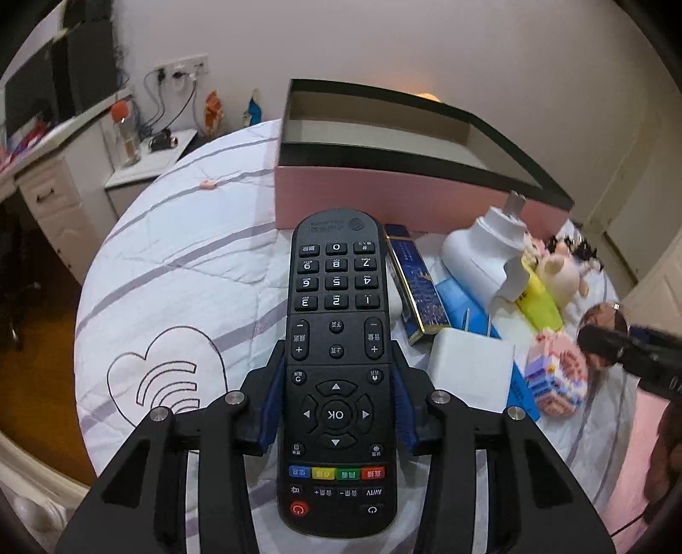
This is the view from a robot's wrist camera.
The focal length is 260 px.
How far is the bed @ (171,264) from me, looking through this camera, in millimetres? 134 millimetres
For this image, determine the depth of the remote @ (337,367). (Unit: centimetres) 9.4 centimetres
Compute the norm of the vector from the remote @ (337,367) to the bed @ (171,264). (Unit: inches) 4.5 inches
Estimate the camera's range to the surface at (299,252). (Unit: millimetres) 122 millimetres
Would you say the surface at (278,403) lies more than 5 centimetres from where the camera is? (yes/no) yes
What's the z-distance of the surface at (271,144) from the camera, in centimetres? 24.3 centimetres
